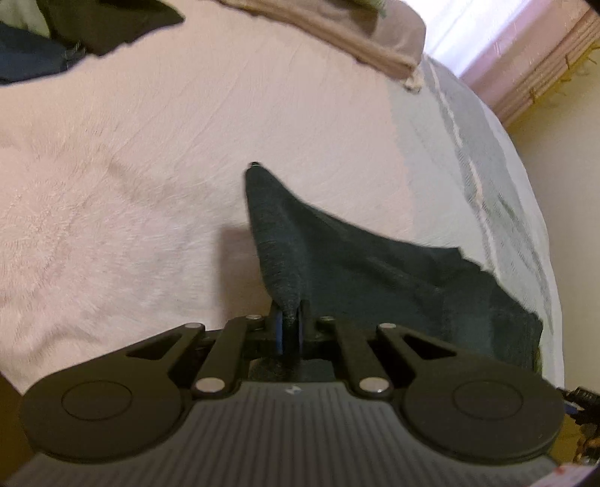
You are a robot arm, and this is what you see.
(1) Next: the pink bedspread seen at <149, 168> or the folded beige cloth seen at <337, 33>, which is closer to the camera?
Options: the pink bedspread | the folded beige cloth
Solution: the pink bedspread
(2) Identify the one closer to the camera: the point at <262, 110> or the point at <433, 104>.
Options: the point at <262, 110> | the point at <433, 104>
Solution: the point at <262, 110>
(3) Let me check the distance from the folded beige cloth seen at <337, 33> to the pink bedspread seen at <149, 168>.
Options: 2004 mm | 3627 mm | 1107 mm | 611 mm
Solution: 611 mm
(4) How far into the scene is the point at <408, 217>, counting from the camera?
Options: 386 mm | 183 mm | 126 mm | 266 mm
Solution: 386 mm
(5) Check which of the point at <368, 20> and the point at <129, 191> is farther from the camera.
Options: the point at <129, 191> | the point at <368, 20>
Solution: the point at <368, 20>
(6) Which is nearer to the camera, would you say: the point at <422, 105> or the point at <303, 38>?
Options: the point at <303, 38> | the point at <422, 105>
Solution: the point at <303, 38>
